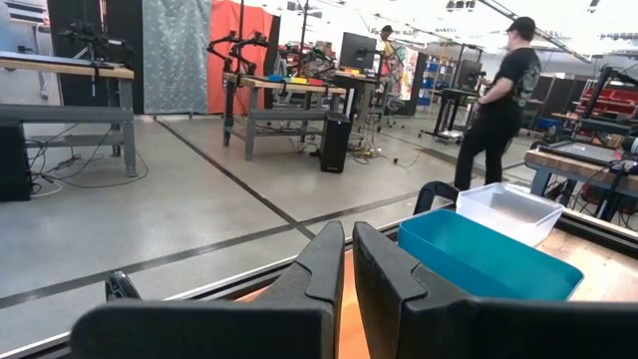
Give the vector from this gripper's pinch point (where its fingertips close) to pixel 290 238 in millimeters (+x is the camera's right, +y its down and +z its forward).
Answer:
(-214, 360, 2063)

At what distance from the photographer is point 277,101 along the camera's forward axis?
4238mm

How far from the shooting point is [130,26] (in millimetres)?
4354

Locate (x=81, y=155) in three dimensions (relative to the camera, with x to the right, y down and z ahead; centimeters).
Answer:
(-225.5, -25.6, 301.0)

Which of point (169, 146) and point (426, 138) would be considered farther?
point (426, 138)

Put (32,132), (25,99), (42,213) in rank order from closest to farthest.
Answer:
(42,213) → (32,132) → (25,99)

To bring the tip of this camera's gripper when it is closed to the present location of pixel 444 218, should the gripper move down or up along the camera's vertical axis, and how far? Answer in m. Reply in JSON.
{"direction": "down", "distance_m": 0.034}

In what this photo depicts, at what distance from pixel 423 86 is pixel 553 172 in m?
4.436

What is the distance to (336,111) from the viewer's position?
14.379ft

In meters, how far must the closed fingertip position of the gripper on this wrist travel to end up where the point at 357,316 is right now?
0.249

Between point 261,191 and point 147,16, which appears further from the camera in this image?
point 147,16

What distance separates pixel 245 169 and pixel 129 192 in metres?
1.151

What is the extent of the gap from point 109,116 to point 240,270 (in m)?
1.620

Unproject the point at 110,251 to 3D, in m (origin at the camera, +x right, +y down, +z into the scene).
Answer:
(-1.153, 0.380, 1.751)

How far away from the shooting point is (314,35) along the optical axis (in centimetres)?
488.3

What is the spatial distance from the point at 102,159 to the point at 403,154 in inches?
149.70

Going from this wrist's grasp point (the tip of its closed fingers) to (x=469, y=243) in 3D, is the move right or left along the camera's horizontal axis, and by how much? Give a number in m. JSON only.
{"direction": "right", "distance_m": 0.197}

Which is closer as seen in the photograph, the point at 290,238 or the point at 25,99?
the point at 290,238

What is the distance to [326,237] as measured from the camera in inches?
3.56

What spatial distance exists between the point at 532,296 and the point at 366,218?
2262 mm

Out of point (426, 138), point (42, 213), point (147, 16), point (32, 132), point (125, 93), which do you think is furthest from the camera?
point (426, 138)

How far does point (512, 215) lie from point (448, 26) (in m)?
5.500

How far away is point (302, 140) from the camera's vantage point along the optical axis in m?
4.504

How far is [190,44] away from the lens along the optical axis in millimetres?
4757

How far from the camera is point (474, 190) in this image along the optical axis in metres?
0.614

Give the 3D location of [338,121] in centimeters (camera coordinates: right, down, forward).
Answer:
(19.1, -66.9, 354.5)

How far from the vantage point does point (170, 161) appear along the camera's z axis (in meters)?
3.236
